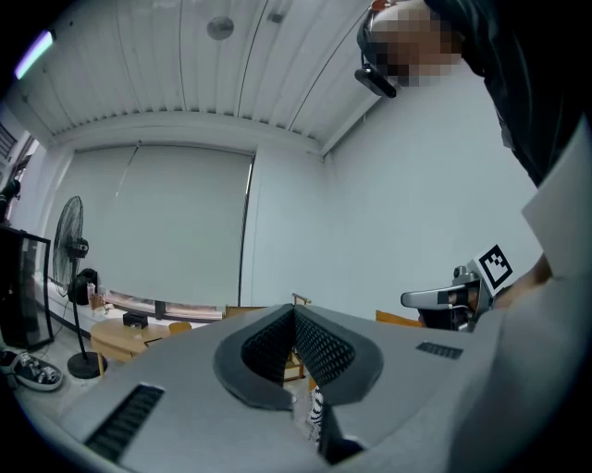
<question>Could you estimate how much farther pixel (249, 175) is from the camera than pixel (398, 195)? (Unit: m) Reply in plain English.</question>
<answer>Approximately 0.59 m.</answer>
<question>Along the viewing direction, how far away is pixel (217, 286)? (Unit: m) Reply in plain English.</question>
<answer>Its depth is about 1.24 m.</answer>
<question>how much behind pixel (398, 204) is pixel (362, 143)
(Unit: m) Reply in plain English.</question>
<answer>Pixel (362, 143) sits 0.36 m further back.</answer>
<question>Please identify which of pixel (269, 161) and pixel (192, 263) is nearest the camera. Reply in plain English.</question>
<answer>That would be pixel (192, 263).</answer>
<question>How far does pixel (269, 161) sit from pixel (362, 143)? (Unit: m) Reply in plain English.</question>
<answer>Estimated: 1.13 m.</answer>
